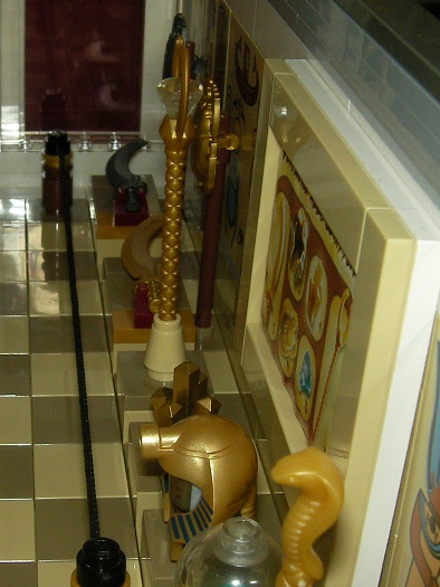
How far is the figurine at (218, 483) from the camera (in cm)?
16.1
